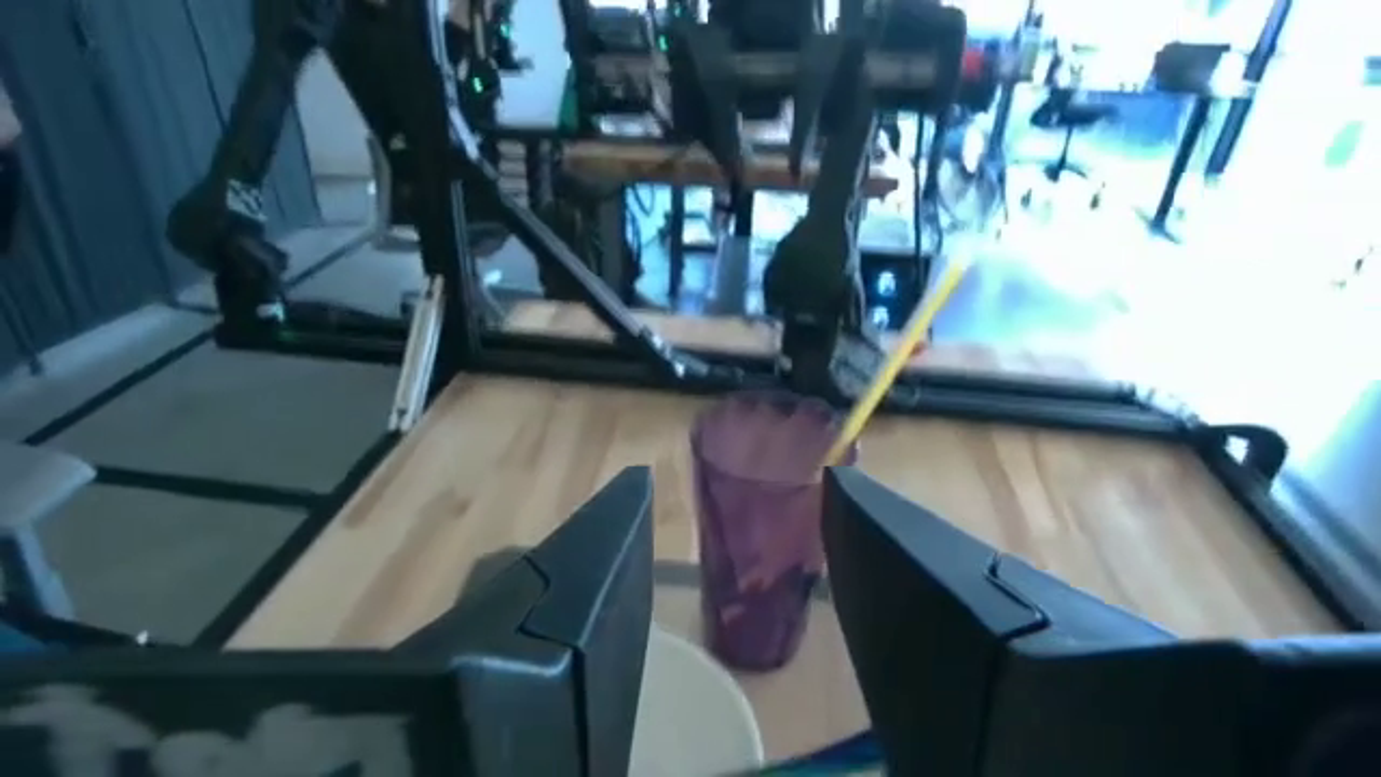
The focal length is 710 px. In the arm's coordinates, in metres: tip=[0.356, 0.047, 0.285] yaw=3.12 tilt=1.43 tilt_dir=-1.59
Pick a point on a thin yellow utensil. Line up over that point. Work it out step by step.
Thin yellow utensil: at (937, 298)
Going straight down, the gripper lands: below the picture
Error right in the picture ~ 0.109 m
Error up in the picture ~ 0.229 m
Picture right, in the arm's axes = (cos(yaw), sin(yaw)) = (cos(3.12), sin(3.12)) = (-1.000, 0.022)
Picture up, in the arm's axes = (-sin(yaw), cos(yaw)) = (-0.022, -1.000)
Move = error right * picture right + error up * picture up = 0.109 * (-1.000, 0.022) + 0.229 * (-0.022, -1.000) = (-0.114, -0.227) m
Target = tip + move = (0.356, 0.047) + (-0.114, -0.227) = (0.242, -0.180) m
Distance to move = sqrt((-0.114)**2 + (-0.227)**2) = 0.254 m
Lined up already (within 0.02 m)? 0.254 >= 0.02, so no
